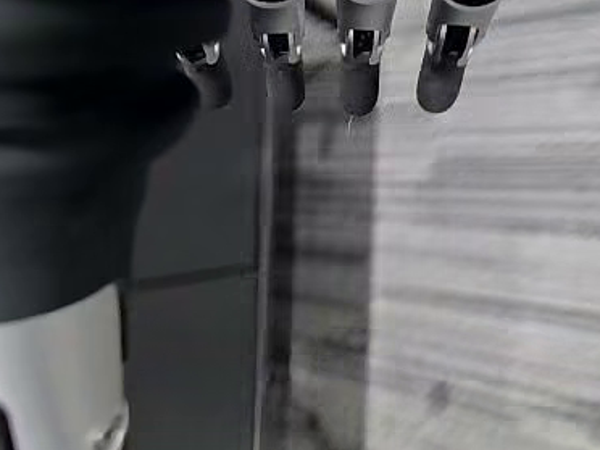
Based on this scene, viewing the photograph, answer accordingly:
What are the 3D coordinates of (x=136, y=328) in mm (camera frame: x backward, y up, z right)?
(-438, -87, -138)

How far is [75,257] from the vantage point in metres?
0.06

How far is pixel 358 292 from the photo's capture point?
0.73 metres

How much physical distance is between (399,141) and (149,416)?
18.12 inches

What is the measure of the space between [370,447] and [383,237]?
29.8 centimetres

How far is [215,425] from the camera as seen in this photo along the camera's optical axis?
20.44 inches

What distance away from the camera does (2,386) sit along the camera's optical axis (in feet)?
0.22

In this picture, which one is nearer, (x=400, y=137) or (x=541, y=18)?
(x=541, y=18)

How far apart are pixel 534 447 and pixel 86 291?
2.171ft

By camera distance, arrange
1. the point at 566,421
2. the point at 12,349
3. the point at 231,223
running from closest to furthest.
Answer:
the point at 12,349
the point at 231,223
the point at 566,421

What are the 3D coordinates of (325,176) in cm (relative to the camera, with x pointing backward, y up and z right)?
(-76.9, 7.3, 3.9)

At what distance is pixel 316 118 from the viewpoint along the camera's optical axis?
2.552 ft

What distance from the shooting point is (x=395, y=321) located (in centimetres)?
69.9

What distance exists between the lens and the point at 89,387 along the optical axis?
0.07 m

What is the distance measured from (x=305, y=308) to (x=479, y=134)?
1.187ft

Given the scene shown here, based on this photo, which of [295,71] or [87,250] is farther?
[295,71]

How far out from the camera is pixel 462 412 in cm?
64.5

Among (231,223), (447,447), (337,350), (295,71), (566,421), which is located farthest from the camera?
(337,350)

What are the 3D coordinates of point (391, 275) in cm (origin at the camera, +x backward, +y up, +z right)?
(-70.3, -7.0, 12.7)

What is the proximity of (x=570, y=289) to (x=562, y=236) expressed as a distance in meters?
0.06

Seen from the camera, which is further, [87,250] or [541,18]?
[541,18]

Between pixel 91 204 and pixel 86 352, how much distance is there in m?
0.02

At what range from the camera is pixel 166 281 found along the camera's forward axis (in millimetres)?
458
